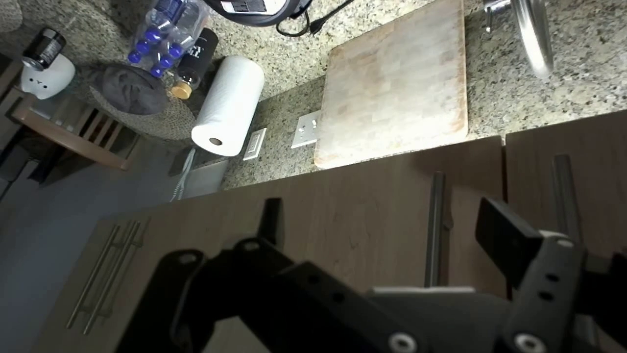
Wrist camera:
> What's the depth to the spot at pixel (576, 212)?
[A] 19.6 inches [B] 9.8 inches [C] 13.9 inches
B
> What's the depth to the spot at pixel (220, 187)?
[A] 29.6 inches [B] 10.9 inches [C] 18.0 inches [D] 48.8 inches
D
> What's the depth to the spot at pixel (424, 110)?
[A] 29.6 inches [B] 49.9 inches [C] 17.6 inches
A
> What's the depth to the spot at pixel (438, 324)?
[A] 1.9 inches [B] 1.1 inches [C] 3.4 inches [D] 5.9 inches
C
